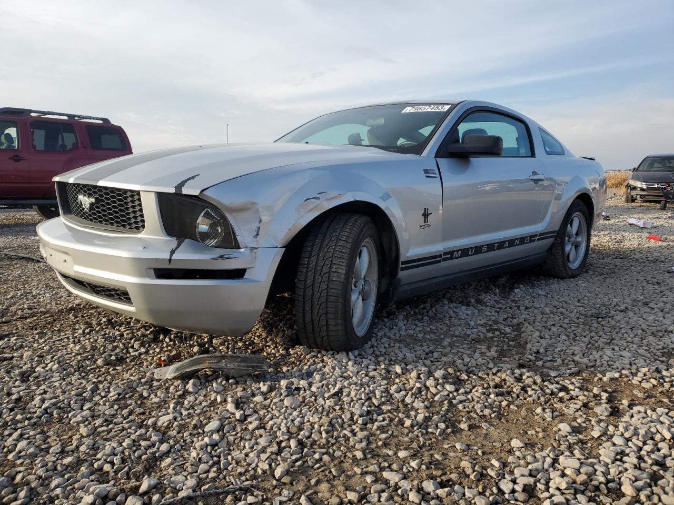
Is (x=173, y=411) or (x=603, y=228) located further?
(x=603, y=228)

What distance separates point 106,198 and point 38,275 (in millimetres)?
2661

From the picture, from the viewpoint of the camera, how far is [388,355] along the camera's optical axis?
284 centimetres

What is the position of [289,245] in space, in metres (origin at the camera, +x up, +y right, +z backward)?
(0.04, -0.24, -2.68)

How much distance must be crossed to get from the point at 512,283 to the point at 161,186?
3.42m

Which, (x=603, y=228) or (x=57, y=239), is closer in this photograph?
(x=57, y=239)

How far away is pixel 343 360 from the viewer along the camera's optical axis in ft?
8.79

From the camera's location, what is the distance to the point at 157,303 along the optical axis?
2.37 m

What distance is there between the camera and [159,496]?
166cm

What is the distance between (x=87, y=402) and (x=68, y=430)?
0.74 ft

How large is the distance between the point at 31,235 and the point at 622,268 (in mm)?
7670

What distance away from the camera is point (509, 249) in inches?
160

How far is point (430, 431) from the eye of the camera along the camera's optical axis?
6.85 ft

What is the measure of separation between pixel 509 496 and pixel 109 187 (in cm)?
214

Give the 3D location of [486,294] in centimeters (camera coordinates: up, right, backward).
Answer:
(-34, 120, -425)

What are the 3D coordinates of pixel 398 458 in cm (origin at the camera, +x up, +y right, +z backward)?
(-74, 22, -190)

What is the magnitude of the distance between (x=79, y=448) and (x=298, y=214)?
1.30m

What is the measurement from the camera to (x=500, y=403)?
234 cm

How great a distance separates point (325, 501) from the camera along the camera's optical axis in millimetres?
1666

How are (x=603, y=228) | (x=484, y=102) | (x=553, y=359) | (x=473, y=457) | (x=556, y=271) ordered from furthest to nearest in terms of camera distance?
(x=603, y=228), (x=556, y=271), (x=484, y=102), (x=553, y=359), (x=473, y=457)

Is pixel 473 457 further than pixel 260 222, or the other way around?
pixel 260 222

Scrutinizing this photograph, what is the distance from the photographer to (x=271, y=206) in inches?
94.3

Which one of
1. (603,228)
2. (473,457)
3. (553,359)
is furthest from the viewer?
(603,228)
